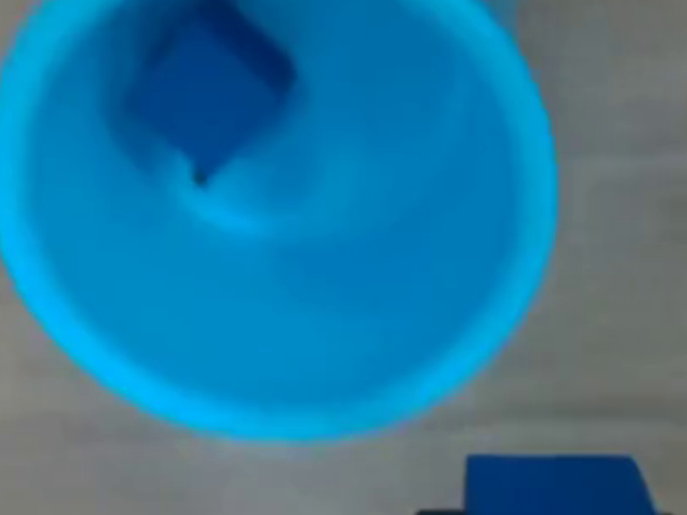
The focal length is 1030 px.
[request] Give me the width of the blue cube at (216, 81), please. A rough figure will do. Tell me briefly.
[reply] That'd be about 3 cm.
